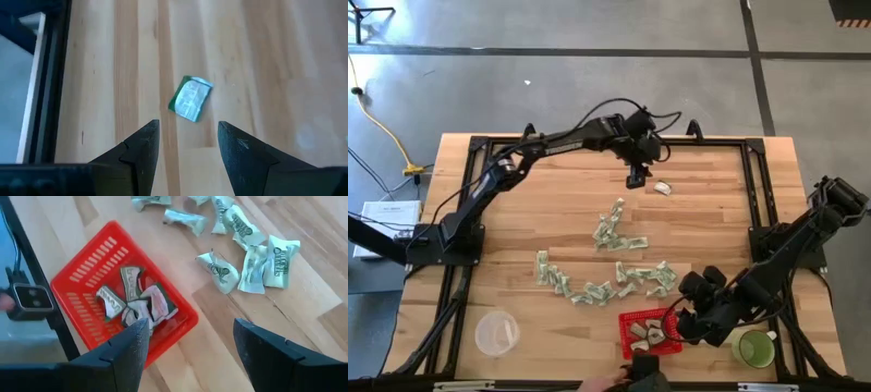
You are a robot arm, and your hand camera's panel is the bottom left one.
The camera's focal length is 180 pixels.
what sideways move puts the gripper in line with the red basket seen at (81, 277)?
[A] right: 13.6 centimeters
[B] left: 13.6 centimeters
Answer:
B
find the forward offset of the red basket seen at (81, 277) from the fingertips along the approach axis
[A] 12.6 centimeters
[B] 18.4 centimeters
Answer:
A
